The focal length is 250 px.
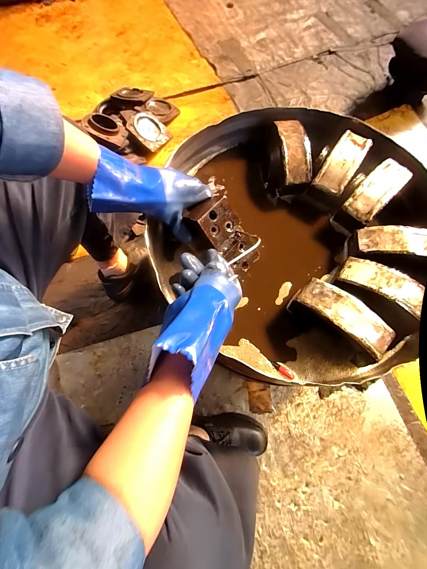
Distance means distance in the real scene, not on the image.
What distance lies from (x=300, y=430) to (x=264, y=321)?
1.257ft

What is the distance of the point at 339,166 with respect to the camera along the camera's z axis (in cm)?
50.3

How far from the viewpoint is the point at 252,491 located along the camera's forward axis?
0.371 m

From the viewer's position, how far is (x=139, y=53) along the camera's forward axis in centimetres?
116.9

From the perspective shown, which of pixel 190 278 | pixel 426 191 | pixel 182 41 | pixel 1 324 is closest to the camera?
pixel 1 324

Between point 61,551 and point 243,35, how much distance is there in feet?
5.668

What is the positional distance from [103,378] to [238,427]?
381 mm

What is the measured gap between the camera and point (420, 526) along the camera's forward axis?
1.998ft

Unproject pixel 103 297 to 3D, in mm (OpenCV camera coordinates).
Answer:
(-339, 41, 781)

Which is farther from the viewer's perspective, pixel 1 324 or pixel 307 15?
pixel 307 15

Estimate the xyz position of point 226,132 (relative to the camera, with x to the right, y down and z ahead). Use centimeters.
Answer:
(2.9, -33.3, 55.9)

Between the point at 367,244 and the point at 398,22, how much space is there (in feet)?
5.397

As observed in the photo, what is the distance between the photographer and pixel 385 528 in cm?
60.8

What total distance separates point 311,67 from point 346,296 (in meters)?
1.258

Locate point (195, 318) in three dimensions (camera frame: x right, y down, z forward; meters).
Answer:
(-0.019, 0.035, 0.266)

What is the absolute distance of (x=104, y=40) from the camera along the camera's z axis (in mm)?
1189

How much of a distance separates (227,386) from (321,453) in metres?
0.294

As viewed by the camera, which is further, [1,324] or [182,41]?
[182,41]

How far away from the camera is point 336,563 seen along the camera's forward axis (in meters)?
0.588

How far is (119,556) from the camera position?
17.3 centimetres

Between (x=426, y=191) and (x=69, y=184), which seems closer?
(x=69, y=184)

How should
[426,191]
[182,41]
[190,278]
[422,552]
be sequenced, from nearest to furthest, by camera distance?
[190,278] → [426,191] → [422,552] → [182,41]

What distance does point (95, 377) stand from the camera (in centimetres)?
69.3
